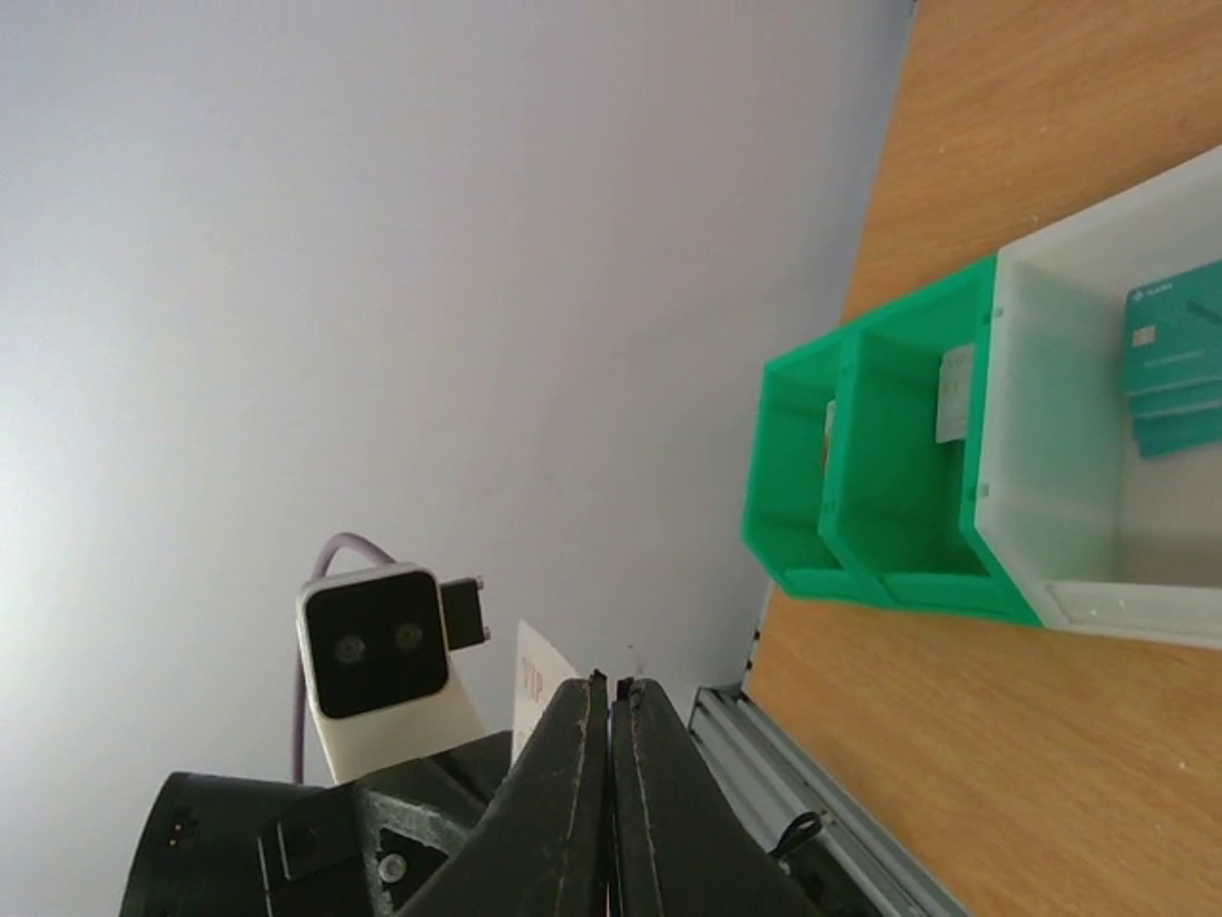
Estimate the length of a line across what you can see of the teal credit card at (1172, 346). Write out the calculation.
Real size ≈ 5.3 cm
Opposite edges: (1172, 277), (1172, 388)
Size in the image = 388 − 277 = 111 px
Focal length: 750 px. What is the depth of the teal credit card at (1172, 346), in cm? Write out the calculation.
Depth = focal length × real size ÷ size in the image = 750 × 5.3 ÷ 111 = 35.8 cm
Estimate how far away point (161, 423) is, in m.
0.593
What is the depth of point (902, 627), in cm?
49.5
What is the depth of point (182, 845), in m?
0.253
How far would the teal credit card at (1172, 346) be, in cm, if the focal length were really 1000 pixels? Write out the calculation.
Depth = focal length × real size ÷ size in the image = 1000 × 5.3 ÷ 111 = 47.7 cm
